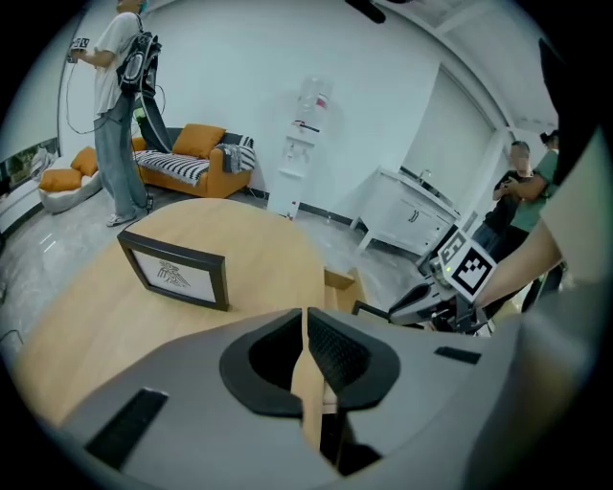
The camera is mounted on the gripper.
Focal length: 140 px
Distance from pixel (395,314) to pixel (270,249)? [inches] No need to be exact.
Approx. 12 inches.
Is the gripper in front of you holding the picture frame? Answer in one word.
No
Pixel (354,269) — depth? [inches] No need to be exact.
Approx. 19 inches.
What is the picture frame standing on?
A light wooden table
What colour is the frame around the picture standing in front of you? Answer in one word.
Black
